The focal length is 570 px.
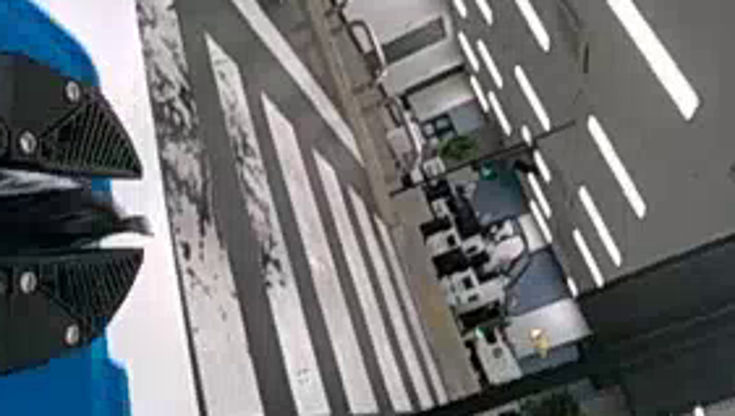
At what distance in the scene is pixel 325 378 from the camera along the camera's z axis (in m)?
2.930

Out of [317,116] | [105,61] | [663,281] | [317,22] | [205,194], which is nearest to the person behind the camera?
[105,61]

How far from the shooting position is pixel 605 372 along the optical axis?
1.335 meters

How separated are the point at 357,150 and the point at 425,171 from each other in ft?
4.281

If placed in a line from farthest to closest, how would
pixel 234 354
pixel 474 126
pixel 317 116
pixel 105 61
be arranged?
pixel 474 126, pixel 317 116, pixel 234 354, pixel 105 61

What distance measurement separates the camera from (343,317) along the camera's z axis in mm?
3661

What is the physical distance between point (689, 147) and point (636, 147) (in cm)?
102.4

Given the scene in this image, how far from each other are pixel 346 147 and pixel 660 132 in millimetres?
3116

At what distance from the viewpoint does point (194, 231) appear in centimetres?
219.9

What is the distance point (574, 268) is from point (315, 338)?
262.23 inches

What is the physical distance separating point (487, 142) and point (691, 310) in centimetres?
678.4

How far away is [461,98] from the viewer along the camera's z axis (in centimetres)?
794.8

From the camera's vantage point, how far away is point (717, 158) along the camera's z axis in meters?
4.131

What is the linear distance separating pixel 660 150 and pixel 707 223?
2.320 ft

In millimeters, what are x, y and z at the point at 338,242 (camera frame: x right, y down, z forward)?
(-227, 258, 4322)

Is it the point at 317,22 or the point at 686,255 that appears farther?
the point at 317,22

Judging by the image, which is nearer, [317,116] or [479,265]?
[317,116]

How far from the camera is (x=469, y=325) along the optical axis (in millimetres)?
9080

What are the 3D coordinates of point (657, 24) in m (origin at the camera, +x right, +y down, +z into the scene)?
(2.007, -1.276, 4.110)

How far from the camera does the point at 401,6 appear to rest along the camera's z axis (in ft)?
24.210

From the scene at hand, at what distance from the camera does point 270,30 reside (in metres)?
5.060

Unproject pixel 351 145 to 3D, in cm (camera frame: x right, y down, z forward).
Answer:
(-20.2, -75.0, 681.0)

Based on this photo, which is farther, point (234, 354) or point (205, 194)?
point (205, 194)
